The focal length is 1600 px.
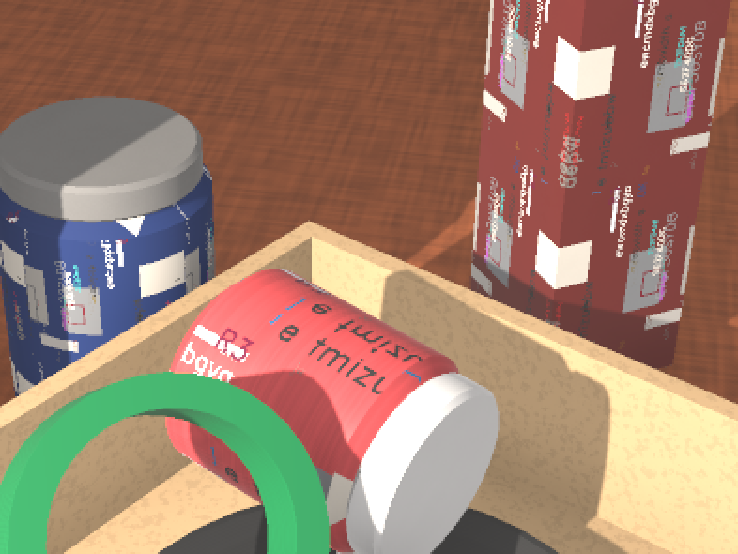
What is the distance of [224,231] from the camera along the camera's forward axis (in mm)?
812

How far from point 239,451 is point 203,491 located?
0.455 feet

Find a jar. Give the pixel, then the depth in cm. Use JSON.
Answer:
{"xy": [348, 412], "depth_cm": 51.4}

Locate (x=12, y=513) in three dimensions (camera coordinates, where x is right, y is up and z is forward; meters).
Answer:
(-0.099, -0.066, 0.452)

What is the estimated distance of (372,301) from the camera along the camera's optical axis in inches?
25.92

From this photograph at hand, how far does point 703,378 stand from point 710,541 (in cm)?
13.2

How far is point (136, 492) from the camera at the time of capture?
629mm

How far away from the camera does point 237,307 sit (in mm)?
545

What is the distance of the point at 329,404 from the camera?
0.517 metres

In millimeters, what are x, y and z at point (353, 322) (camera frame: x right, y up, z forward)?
(-5, -15, 542)

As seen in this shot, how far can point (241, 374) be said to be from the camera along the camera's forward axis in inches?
20.96

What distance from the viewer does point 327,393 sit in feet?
1.704

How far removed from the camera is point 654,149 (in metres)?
0.650
